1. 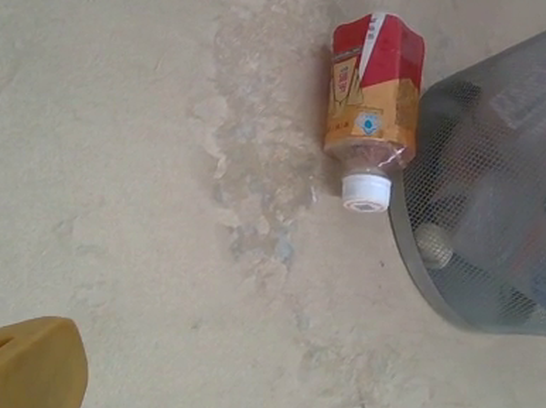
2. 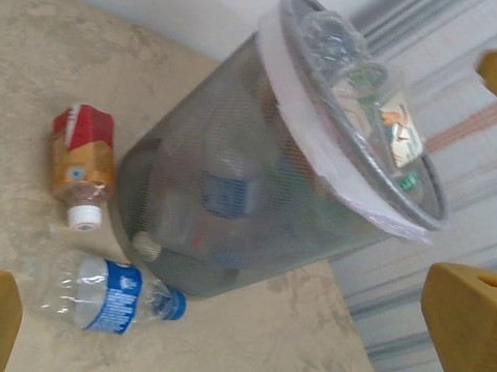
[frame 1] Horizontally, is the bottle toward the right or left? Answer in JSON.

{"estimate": "right"}

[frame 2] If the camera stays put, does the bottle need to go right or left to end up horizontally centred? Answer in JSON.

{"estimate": "right"}

